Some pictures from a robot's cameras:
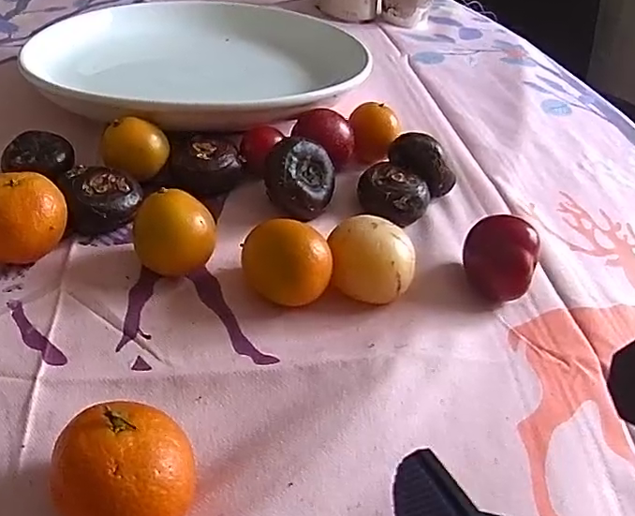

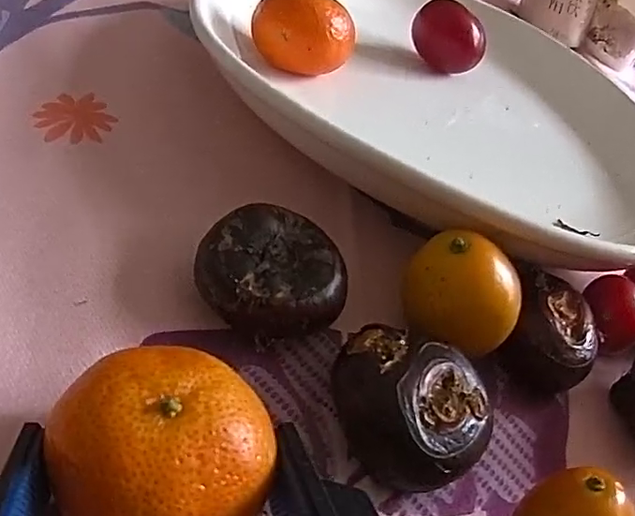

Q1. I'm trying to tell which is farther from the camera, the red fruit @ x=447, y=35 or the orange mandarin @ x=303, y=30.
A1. the red fruit

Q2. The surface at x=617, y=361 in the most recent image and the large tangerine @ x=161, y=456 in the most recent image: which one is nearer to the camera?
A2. the large tangerine @ x=161, y=456 in the most recent image

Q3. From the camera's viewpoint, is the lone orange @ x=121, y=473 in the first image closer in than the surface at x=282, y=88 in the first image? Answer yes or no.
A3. yes

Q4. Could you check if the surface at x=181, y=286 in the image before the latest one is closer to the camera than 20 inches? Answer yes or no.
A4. yes

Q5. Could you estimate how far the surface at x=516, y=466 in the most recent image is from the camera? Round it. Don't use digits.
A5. six inches

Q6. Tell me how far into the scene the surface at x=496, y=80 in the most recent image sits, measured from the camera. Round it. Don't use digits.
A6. thirteen inches

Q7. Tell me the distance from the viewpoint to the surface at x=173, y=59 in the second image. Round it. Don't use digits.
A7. ten inches

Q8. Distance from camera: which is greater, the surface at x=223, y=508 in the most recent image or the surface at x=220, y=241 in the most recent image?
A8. the surface at x=220, y=241 in the most recent image

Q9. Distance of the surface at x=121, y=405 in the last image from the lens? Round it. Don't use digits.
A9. four inches

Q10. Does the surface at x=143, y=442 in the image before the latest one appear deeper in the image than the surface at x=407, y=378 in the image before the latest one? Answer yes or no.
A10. no

